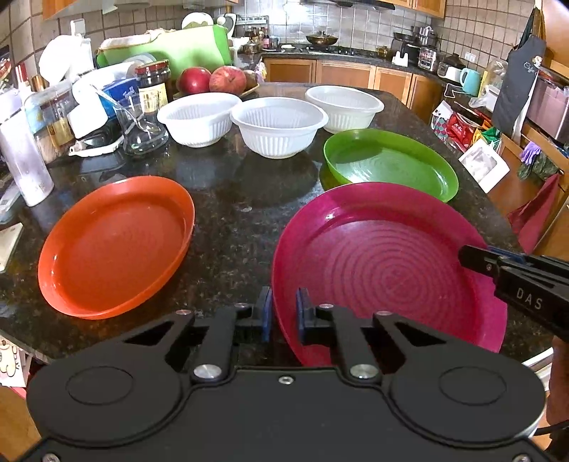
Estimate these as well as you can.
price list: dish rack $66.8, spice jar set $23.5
(1) Out of the green plate seen at (391, 164) and the magenta plate seen at (384, 263), which one is the farther away?
Solution: green plate
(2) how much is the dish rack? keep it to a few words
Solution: $66.8
(3) Identify the one closer to the camera: the dark granite counter seen at (235, 213) or the green cutting board seen at (185, 46).
Solution: dark granite counter
(4) What's the depth to the point at (221, 338) in centimetres? Round it. Just the number.
Solution: 8
(5) How far off is the orange plate seen at (114, 245) from whoever took this picture in centimetres? Round it. Just the number.
Solution: 23
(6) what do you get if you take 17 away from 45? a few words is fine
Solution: 28
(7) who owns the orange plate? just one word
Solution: unknown
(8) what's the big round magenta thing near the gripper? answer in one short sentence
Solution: it's a shallow plastic plate.
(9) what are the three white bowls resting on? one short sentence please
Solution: they're resting on the dark speckled countertop.
